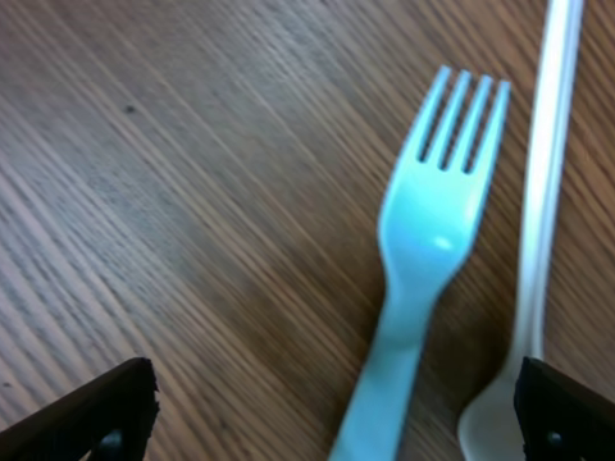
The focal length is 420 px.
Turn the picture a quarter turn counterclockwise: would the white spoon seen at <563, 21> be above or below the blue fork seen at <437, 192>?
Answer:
Above.
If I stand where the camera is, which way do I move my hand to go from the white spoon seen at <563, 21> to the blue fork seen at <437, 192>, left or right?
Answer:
Left.
